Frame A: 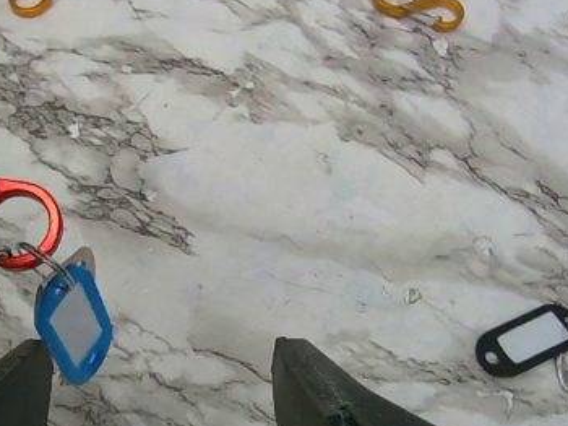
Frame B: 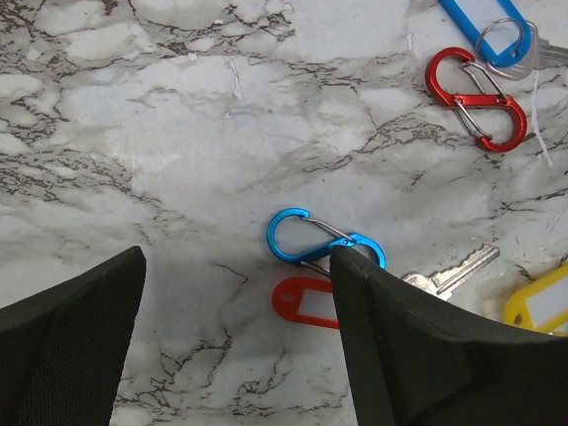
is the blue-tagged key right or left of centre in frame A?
Left
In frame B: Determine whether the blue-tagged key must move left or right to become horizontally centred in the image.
Left
